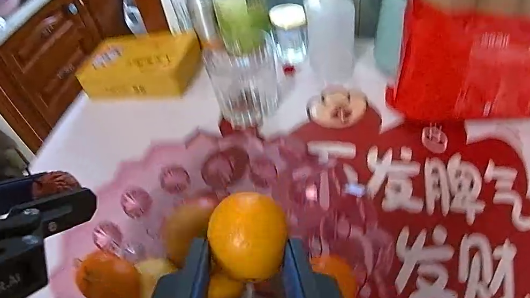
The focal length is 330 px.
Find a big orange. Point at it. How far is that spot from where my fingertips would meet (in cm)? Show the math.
Where the fingertips would meet: pixel (248, 252), depth ~ 12.9 cm
Big orange: pixel (245, 234), depth ~ 10.6 cm
Ahead = object depth - fingertip depth = 10.6 - 12.9 = -2.3 cm
Right of the fingertips ~ -0.1 cm
Down from the fingertips ~ -1.3 cm
Total distance = sqrt(ahead**2 + right**2 + down**2) = sqrt((-2.3)**2 + (-0.1)**2 + (-1.3)**2) = 2.6 cm
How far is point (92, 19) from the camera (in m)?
1.330
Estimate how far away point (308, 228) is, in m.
0.271
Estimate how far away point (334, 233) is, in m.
0.253
